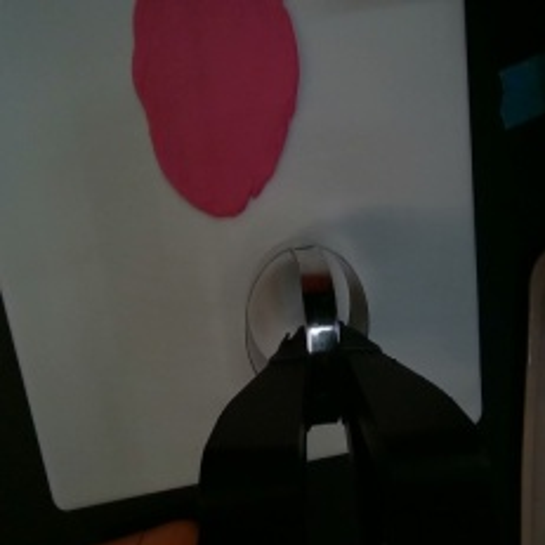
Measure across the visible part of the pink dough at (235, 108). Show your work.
Physical span ≈ 8.3 cm
Edge pixels: (145, 108), (293, 108)
Span in pixels = 293 - 145 = 148 px
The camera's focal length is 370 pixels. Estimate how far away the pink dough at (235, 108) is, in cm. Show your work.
Distance from the camera = focal length * physical span / span in pixels = 370 * 8.3 / 148 = 20.8 cm
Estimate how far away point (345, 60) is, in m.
0.206
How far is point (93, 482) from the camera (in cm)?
24.3
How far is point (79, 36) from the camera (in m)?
0.199
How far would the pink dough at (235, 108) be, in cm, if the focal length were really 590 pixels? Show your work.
Distance from the camera = focal length * physical span / span in pixels = 590 * 8.3 / 148 = 33.1 cm
